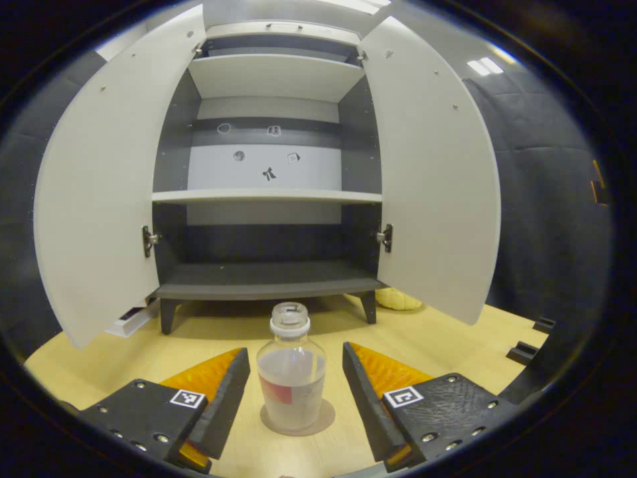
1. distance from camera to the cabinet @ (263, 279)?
Roughly 0.425 m.
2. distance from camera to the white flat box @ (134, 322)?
Roughly 0.315 m.
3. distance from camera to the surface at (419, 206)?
Roughly 0.336 m.
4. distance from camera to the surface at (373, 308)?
Roughly 0.466 m.
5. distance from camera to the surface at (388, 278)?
Roughly 0.411 m.
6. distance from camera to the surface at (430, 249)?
Roughly 0.310 m.
